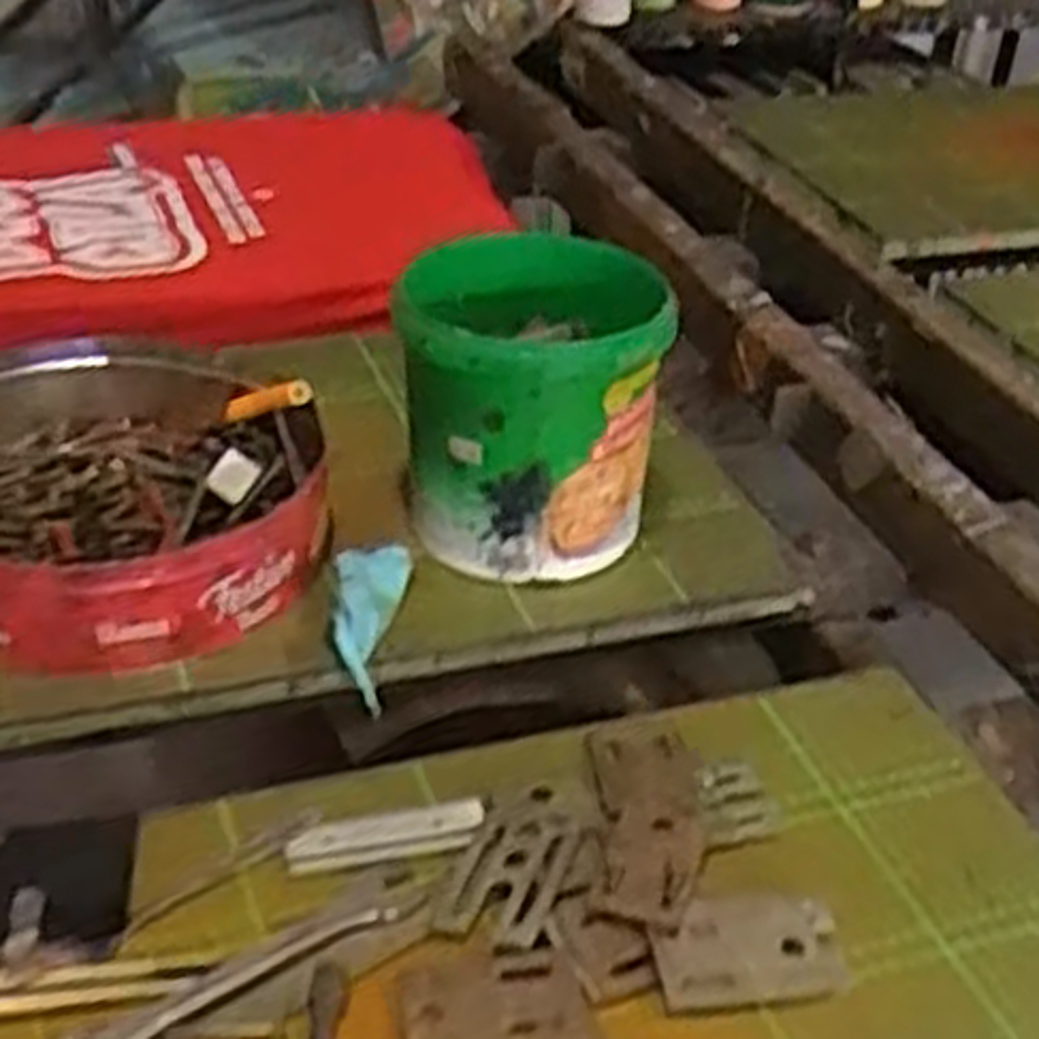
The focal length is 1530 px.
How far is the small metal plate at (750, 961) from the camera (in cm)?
71.2
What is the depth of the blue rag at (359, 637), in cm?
89.5
